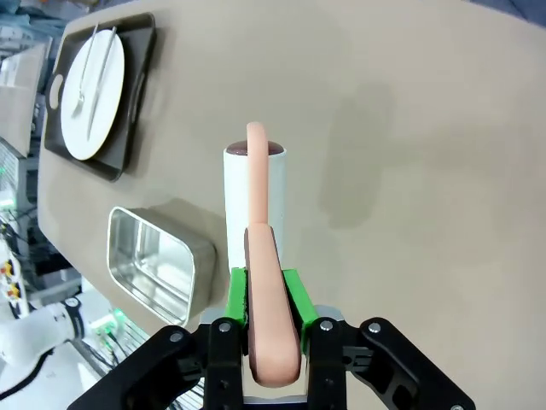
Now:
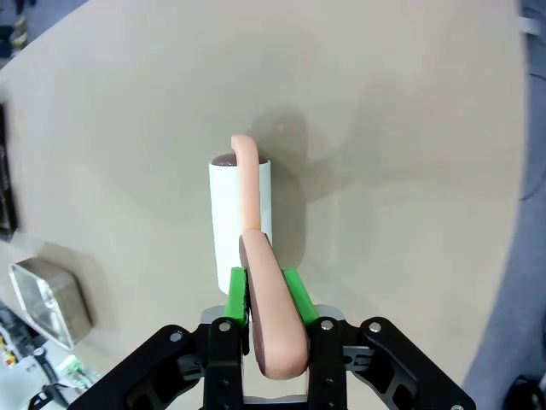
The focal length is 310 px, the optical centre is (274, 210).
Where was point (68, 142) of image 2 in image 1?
[281, 103]
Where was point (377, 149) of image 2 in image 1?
out of view
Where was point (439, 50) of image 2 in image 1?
out of view
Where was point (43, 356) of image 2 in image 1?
[76, 309]
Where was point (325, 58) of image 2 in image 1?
out of view
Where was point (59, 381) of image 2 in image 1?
[84, 339]
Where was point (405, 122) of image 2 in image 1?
out of view
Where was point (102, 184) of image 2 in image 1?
[323, 164]
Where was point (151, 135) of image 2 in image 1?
[416, 140]
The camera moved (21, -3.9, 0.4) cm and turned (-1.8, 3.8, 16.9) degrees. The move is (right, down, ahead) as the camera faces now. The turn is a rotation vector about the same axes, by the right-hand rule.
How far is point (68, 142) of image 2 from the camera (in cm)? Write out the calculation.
Same point in image 1: (281, 103)
Lens distortion: too large to triangulate
Estimated depth ≈ 32.5 cm
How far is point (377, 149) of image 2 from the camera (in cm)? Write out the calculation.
Same point in image 1: out of view, so can't triangulate
Estimated depth ≈ 20.7 cm
